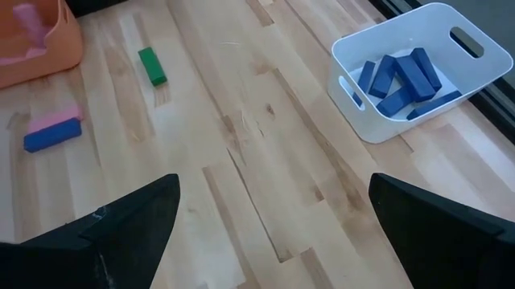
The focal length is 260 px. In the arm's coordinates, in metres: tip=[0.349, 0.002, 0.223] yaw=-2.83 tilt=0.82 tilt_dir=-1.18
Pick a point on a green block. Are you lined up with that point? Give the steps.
Green block: at (147, 55)
Spot straight below the gripper: (282, 242)
Offset right in the image: about -0.214 m
Offset up in the image: about 0.296 m
Image right, in the arm's axes = (cos(yaw), sin(yaw)) = (cos(-2.83), sin(-2.83)) = (-0.952, -0.307)
Image up, in the arm's axes = (-sin(yaw), cos(yaw)) = (0.307, -0.952)
Move = offset right * image right + offset up * image up = -0.214 * (-0.952, -0.307) + 0.296 * (0.307, -0.952) = (0.295, -0.216) m
Target = tip + move = (0.349, 0.002) + (0.295, -0.216) = (0.644, -0.214) m
Distance to move = sqrt(0.295^2 + (-0.216)^2) = 0.366 m
Lined up (within 0.02 m)? 0.366 >= 0.02, so no
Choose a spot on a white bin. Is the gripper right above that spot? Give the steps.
White bin: at (417, 29)
Spot straight below the gripper: (282, 242)
Offset right in the image: about 0.217 m
Offset up in the image: about 0.295 m
Image right, in the arm's axes = (cos(yaw), sin(yaw)) = (cos(-2.83), sin(-2.83)) = (-0.952, -0.307)
Image up, in the arm's axes = (-sin(yaw), cos(yaw)) = (0.307, -0.952)
Move = offset right * image right + offset up * image up = 0.217 * (-0.952, -0.307) + 0.295 * (0.307, -0.952) = (-0.116, -0.347) m
Target = tip + move = (0.349, 0.002) + (-0.116, -0.347) = (0.233, -0.345) m
Distance to move = sqrt((-0.116)^2 + (-0.347)^2) = 0.366 m
Lined up (within 0.02 m)? 0.366 >= 0.02, so no
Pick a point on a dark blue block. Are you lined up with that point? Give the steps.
Dark blue block: at (414, 79)
Spot straight below the gripper: (282, 242)
Offset right in the image: about 0.198 m
Offset up in the image: about 0.215 m
Image right, in the arm's axes = (cos(yaw), sin(yaw)) = (cos(-2.83), sin(-2.83)) = (-0.952, -0.307)
Image up, in the arm's axes = (-sin(yaw), cos(yaw)) = (0.307, -0.952)
Move = offset right * image right + offset up * image up = 0.198 * (-0.952, -0.307) + 0.215 * (0.307, -0.952) = (-0.122, -0.265) m
Target = tip + move = (0.349, 0.002) + (-0.122, -0.265) = (0.227, -0.263) m
Distance to move = sqrt((-0.122)^2 + (-0.265)^2) = 0.292 m
Lined up (within 0.02 m)? 0.292 >= 0.02, so no
